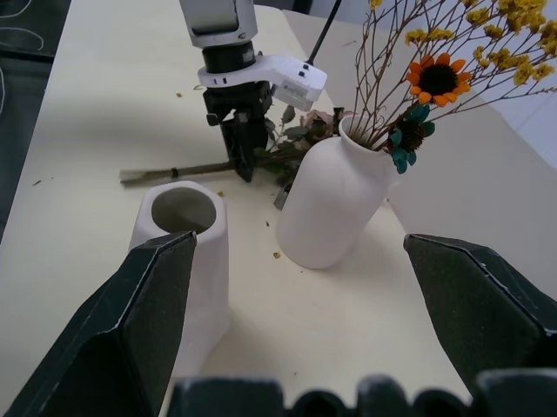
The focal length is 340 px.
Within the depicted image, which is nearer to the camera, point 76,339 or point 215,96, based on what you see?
point 76,339

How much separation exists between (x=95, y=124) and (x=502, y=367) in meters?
0.423

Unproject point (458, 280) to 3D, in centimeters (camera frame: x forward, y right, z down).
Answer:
(7.8, 4.2, 1.6)

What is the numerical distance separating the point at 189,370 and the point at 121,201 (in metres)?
0.177

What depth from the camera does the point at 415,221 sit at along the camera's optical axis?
0.424m

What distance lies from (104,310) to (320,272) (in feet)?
0.965

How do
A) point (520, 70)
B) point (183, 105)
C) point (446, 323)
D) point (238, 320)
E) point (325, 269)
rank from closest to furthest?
point (446, 323) < point (520, 70) < point (238, 320) < point (325, 269) < point (183, 105)

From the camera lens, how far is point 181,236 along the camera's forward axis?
0.302 feet

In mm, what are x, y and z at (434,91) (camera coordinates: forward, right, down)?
(199, 93, -68)

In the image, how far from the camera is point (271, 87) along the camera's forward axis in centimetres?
33.8

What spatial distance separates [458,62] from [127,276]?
208 mm

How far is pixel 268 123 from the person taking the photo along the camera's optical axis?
0.370 m

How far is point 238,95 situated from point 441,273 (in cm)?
28.2

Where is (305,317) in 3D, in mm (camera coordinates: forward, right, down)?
(304, 26, 97)

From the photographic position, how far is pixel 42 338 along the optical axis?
0.774 feet

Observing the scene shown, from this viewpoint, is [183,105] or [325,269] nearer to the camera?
[325,269]

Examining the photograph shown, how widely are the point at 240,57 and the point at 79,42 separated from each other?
316mm

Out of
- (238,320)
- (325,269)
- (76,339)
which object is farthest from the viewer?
(325,269)

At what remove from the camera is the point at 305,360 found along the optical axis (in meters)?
0.278

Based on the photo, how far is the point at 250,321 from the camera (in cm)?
28.6

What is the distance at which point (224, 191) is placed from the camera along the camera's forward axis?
14.67 inches

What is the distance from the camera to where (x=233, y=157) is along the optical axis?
37.4 cm

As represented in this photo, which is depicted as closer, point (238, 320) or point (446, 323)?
point (446, 323)
